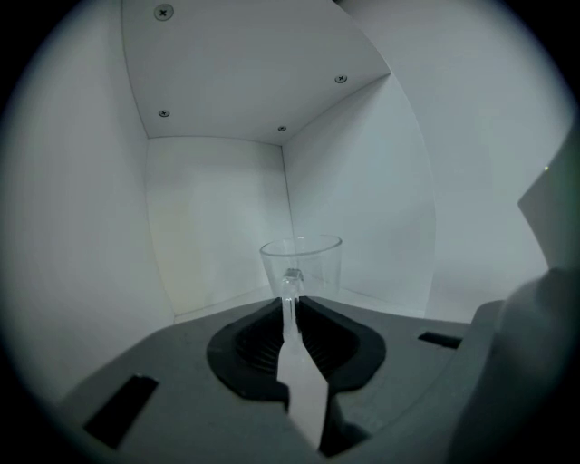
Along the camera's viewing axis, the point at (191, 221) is 182 millimeters out.
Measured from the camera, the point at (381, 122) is 123 millimeters away.
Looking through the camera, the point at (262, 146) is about 250 millimeters away.
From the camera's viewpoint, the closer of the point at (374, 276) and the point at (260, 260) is the point at (374, 276).
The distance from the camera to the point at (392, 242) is 147 millimeters.
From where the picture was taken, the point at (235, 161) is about 220 millimeters away.
